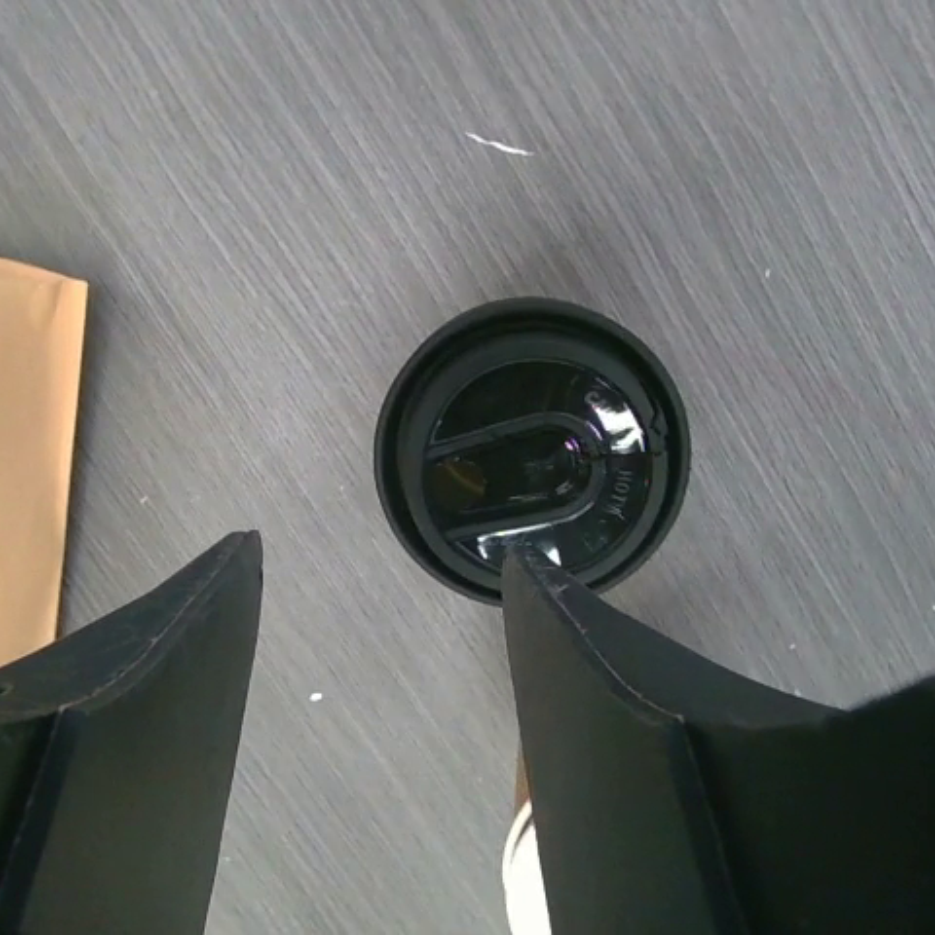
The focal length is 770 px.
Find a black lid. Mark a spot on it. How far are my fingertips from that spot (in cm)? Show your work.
Where the fingertips would meet: pixel (378, 558), depth ~ 14.9 cm
Black lid: pixel (534, 427), depth ~ 20.2 cm
Forward = object depth - fingertip depth = 20.2 - 14.9 = 5.3 cm
Right of the fingertips ~ 4.0 cm
Down from the fingertips ~ -2.8 cm
Straight-line distance = sqrt(forward**2 + right**2 + down**2) = sqrt(5.3**2 + 4.0**2 + (-2.8)**2) = 7.2 cm
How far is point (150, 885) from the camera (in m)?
0.084
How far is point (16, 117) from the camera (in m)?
0.298
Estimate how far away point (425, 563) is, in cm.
22.2
